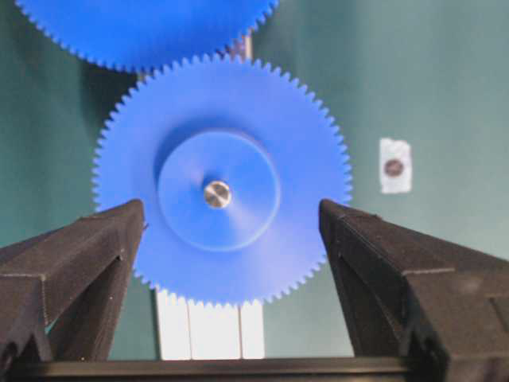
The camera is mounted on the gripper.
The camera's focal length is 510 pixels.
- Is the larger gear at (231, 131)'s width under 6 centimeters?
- No.
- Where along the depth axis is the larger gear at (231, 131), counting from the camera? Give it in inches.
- It's roughly 8.9 inches from the lens.
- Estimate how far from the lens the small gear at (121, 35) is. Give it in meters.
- Around 0.241 meters.
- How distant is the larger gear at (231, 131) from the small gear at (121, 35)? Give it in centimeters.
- I'd say 7.3 centimeters.
